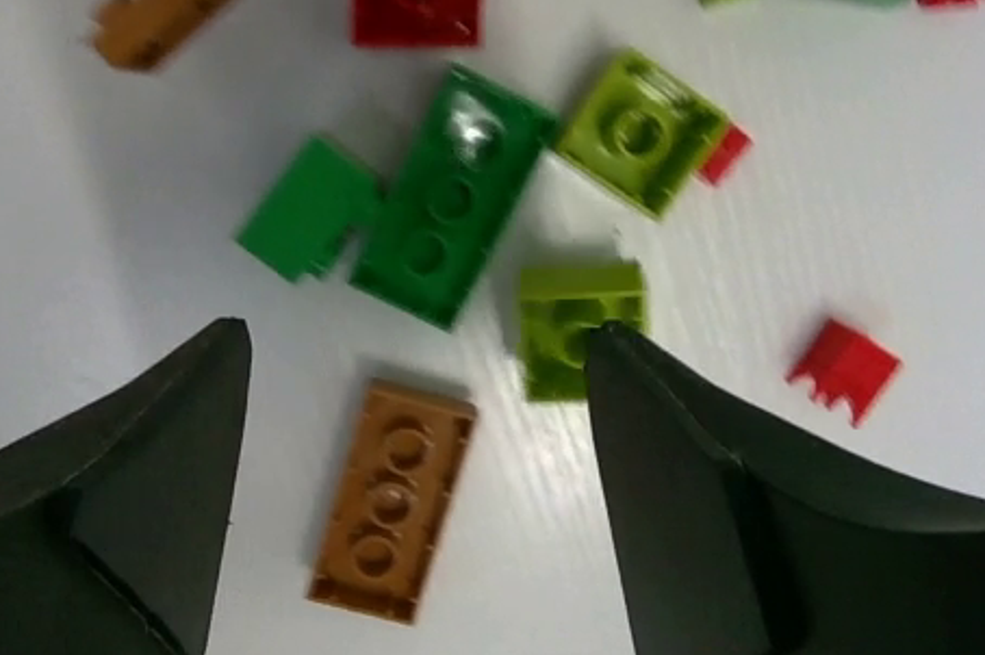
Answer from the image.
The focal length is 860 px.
- If someone pokes the left side of the green lego at 482,137 from the camera's perspective, does it slide farther or closer with respect to the green brick at 641,133?
= closer
- Is a leftward move in the image the correct choice for getting from the green lego at 482,137 to the green brick at 641,133?
= no
